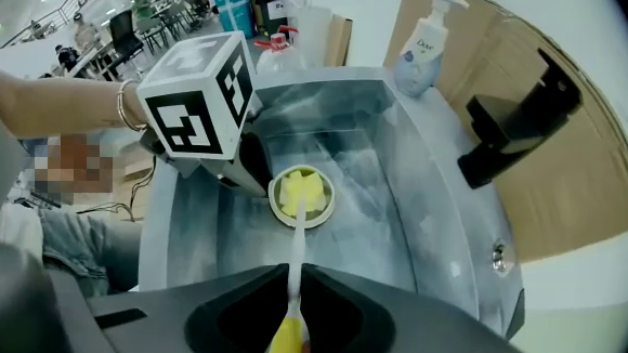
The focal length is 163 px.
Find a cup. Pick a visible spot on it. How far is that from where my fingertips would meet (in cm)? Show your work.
Where the fingertips would meet: at (287, 260), depth ≈ 10.7 cm
Cup: at (324, 215), depth ≈ 21.8 cm
Ahead = object depth - fingertip depth = 21.8 - 10.7 = 11.1 cm
Right of the fingertips ≈ 4.3 cm
Down from the fingertips ≈ -1.0 cm
Total distance = sqrt(ahead^2 + right^2 + down^2) = sqrt(11.1^2 + 4.3^2 + (-1.0)^2) = 11.9 cm
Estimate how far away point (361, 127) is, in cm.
36.5
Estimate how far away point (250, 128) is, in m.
0.196
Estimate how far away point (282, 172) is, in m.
0.244
